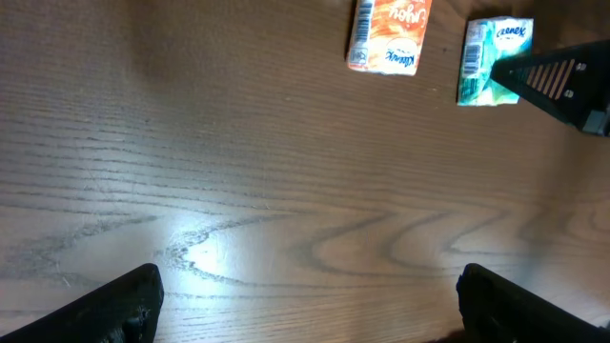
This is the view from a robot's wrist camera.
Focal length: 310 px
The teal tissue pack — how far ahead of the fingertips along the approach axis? About 9.1 inches
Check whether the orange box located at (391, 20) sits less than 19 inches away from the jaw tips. Yes
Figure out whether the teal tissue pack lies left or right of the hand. Right
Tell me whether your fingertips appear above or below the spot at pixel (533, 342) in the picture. Above
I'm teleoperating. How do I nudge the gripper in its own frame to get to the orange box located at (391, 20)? 2.4 inches right, then 2.9 inches up, then 6.9 inches forward
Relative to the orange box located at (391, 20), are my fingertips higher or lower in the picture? Lower
